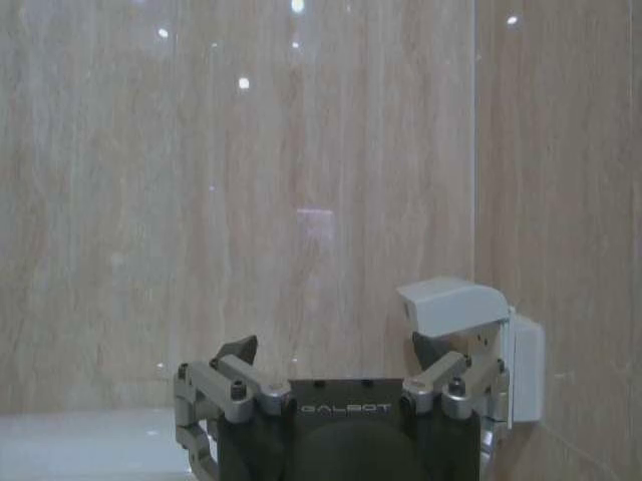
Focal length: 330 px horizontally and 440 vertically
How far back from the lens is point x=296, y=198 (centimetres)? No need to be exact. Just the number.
49
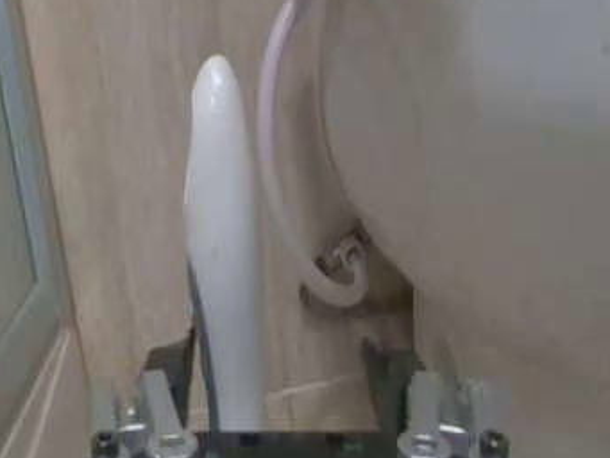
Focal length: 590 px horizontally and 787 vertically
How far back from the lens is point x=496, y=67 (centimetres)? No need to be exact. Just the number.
32
